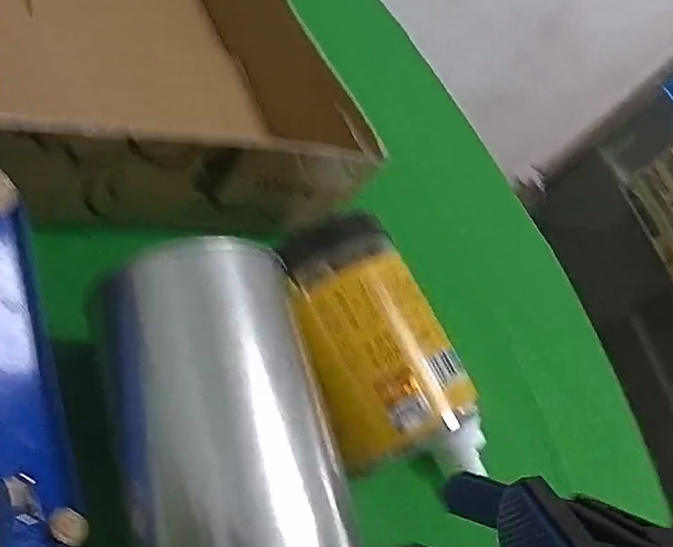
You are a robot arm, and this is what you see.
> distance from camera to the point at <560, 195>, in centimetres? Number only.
249.9
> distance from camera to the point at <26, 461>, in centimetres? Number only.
16.1
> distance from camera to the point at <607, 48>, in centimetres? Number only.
177.9
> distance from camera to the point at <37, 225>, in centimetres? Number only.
23.7
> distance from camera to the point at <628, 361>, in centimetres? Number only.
226.0
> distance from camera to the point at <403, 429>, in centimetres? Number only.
24.3
